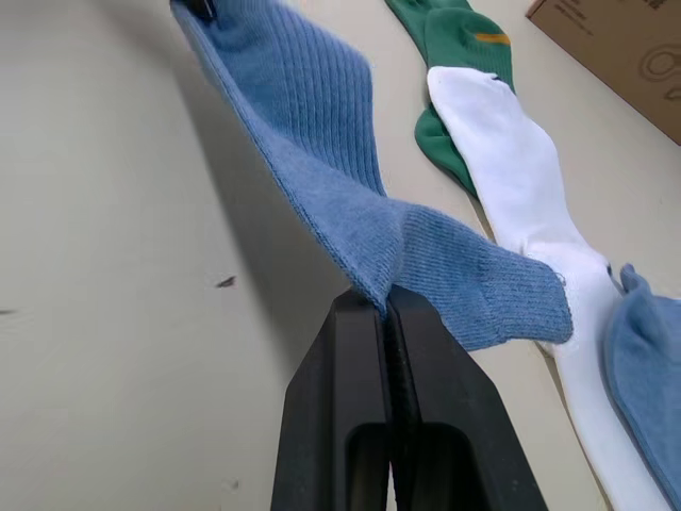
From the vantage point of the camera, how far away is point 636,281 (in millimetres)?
231

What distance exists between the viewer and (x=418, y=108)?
0.866 ft

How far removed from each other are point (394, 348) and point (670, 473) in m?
0.187

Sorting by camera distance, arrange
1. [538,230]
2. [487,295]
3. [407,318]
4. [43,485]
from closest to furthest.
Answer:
[407,318]
[43,485]
[487,295]
[538,230]

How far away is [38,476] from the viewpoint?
100 mm

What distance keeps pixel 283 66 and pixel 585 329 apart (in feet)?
0.579

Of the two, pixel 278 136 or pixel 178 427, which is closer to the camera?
pixel 178 427

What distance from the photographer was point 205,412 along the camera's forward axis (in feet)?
0.392

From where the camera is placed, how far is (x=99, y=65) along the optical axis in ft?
0.555

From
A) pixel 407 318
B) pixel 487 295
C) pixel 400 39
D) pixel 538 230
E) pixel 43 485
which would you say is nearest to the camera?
pixel 407 318

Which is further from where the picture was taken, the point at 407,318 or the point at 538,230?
the point at 538,230

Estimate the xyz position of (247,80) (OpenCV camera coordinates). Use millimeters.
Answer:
(-36, -68, 160)

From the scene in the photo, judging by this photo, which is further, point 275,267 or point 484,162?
point 484,162

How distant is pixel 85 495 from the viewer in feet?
0.334

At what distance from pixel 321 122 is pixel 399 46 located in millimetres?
180

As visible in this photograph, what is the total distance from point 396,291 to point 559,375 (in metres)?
0.145

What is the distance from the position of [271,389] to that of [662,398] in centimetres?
19.4

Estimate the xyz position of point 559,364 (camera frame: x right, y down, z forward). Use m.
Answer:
(0.098, 0.049, 0.183)

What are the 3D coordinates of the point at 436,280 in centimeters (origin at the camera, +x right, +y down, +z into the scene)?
(3.0, 0.8, 12.8)

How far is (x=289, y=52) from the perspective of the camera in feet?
0.508

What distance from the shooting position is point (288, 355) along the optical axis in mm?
138

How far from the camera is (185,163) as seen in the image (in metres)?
0.165

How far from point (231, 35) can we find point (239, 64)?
0.56 inches
